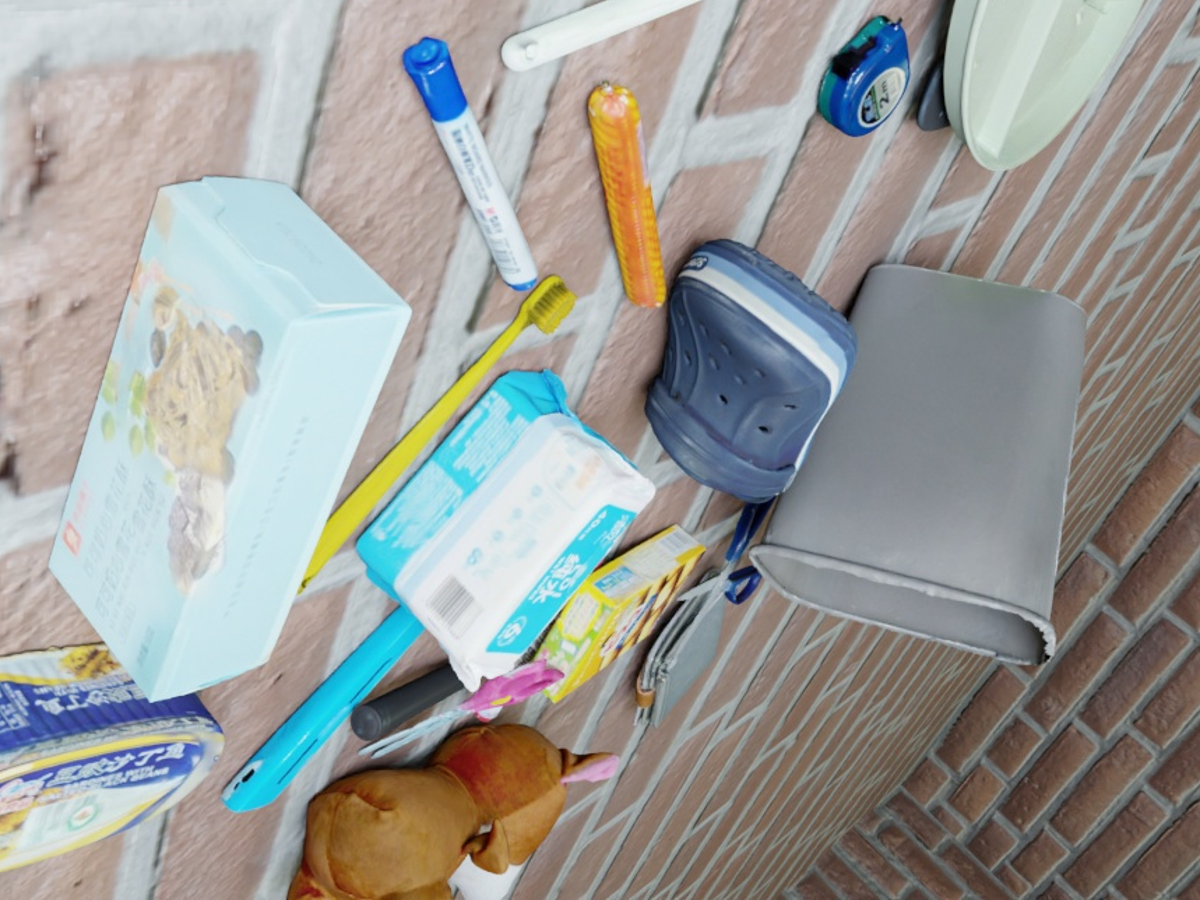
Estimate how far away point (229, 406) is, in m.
0.416
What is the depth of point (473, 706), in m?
0.784
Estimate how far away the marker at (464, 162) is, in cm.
50.0
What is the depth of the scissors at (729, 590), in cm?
99.1
